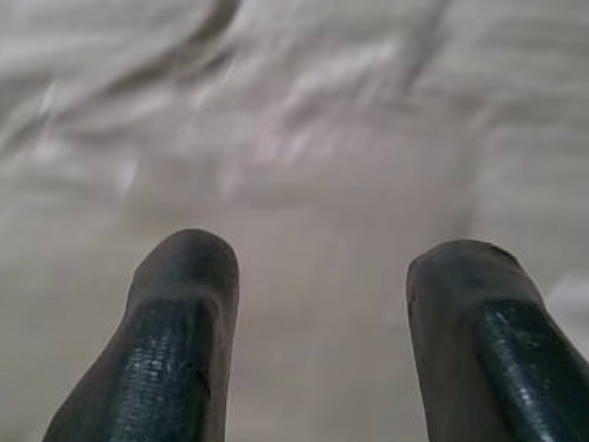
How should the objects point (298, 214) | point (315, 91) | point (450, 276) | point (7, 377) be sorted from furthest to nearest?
1. point (315, 91)
2. point (298, 214)
3. point (7, 377)
4. point (450, 276)

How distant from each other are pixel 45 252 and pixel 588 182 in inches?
11.92

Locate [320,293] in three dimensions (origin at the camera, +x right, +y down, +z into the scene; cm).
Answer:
(1.4, 3.7, 32.5)

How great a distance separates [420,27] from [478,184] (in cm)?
12.8

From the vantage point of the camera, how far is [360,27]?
43.1 centimetres

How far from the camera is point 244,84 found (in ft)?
1.327

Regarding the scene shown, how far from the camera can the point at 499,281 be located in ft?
0.266

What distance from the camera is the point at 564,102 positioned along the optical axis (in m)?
0.398

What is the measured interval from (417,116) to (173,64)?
15.7 cm

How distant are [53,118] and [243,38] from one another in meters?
0.132

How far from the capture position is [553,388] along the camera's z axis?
6.3cm

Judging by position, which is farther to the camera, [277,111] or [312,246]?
[277,111]

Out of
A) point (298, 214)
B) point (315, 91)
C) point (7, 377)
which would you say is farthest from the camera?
point (315, 91)

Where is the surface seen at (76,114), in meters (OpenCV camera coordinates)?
(-0.131, -0.064, 0.387)

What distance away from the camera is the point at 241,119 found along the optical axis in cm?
39.0

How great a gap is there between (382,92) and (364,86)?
0.038 ft

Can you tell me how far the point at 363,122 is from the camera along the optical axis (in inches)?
15.32

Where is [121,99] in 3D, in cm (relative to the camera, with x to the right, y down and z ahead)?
(-10.6, -7.5, 39.4)

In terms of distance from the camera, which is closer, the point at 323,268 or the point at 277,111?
the point at 323,268

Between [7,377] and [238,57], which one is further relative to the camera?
[238,57]

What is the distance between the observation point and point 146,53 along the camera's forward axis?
1.360 feet

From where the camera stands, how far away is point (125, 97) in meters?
0.395

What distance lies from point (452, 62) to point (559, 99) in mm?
70
